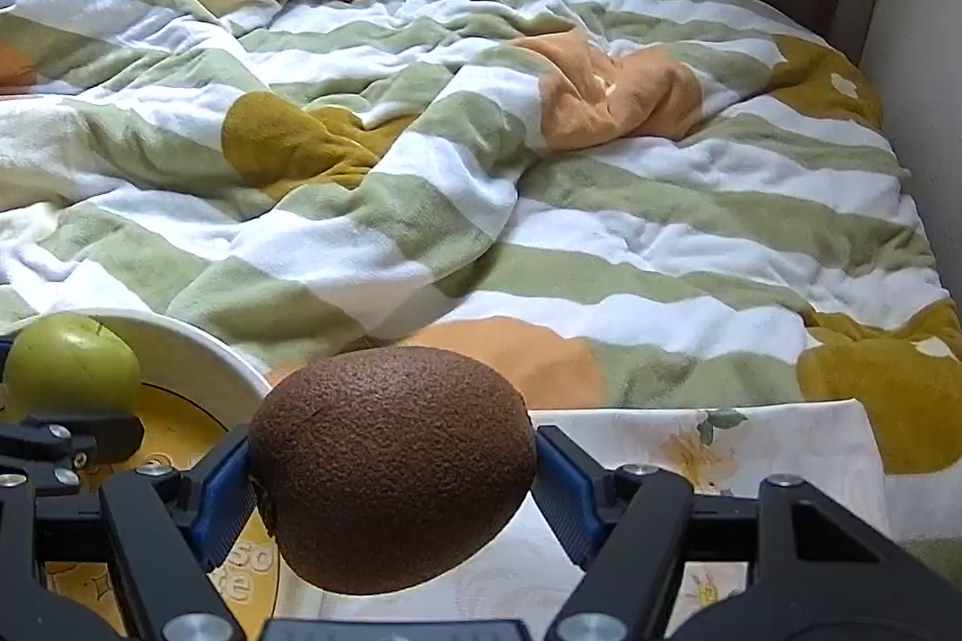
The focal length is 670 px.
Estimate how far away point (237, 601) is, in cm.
20.9
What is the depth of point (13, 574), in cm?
6.0
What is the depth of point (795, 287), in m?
0.535
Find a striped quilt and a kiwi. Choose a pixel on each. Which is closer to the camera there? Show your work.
Striped quilt: pixel (290, 126), depth: about 61.3 cm
Kiwi: pixel (390, 462), depth: about 11.2 cm
Comparison: 11.2 < 61.3
Answer: kiwi
